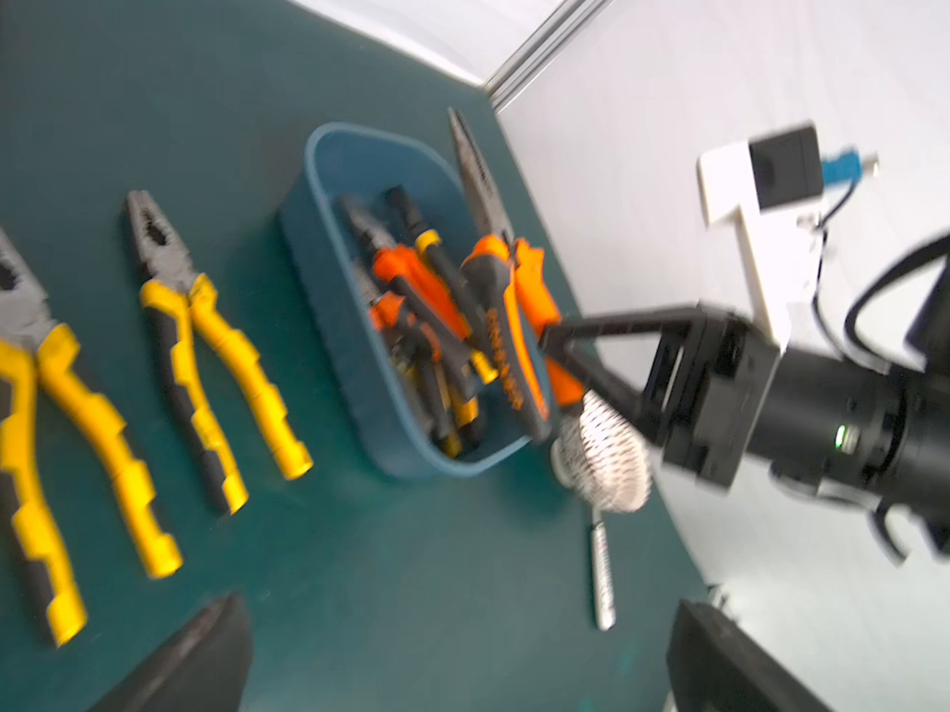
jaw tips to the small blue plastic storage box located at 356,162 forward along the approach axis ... 33.7 cm
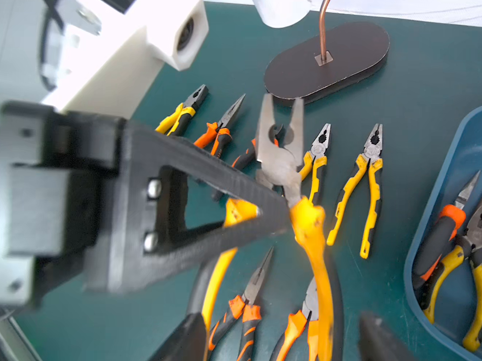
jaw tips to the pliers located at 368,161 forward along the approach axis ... 25.5 cm
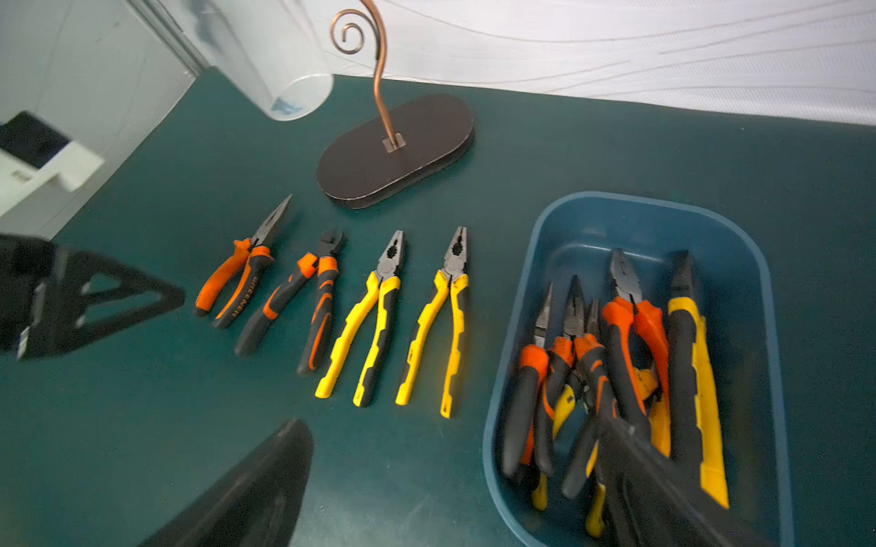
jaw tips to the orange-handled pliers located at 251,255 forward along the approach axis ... 27.0 cm
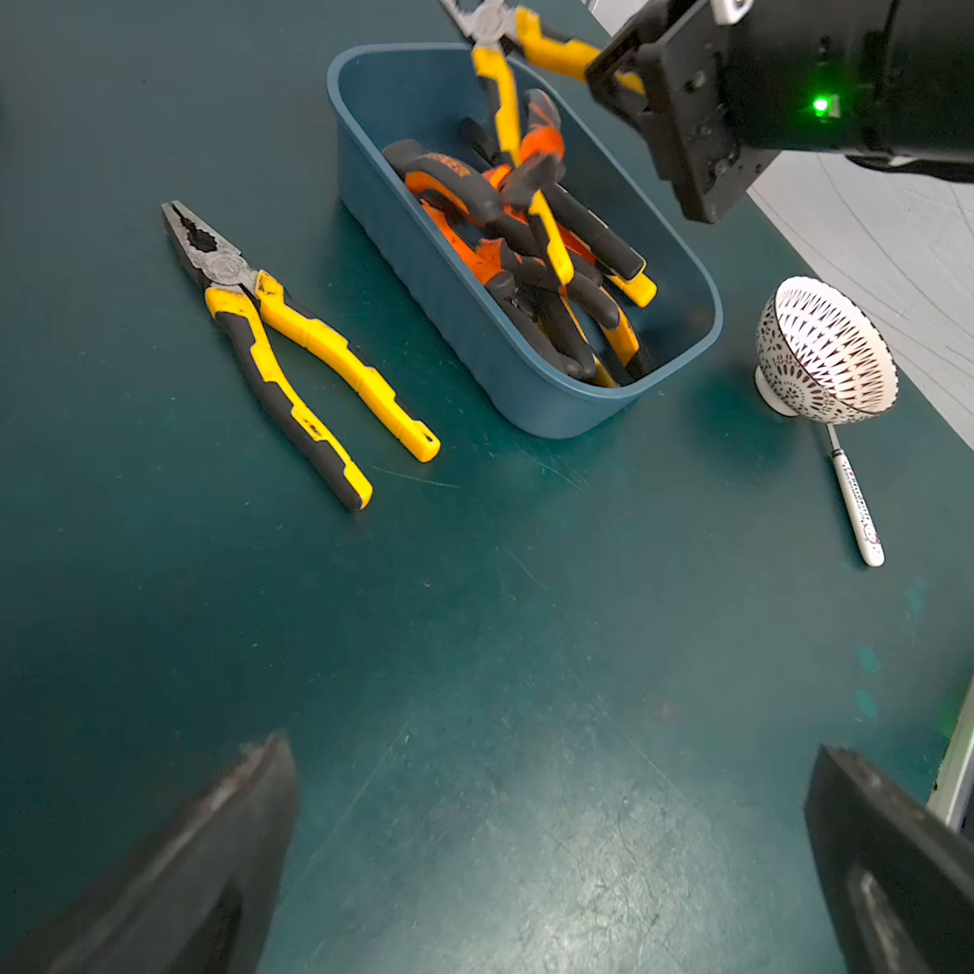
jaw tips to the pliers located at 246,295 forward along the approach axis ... 20.9 cm
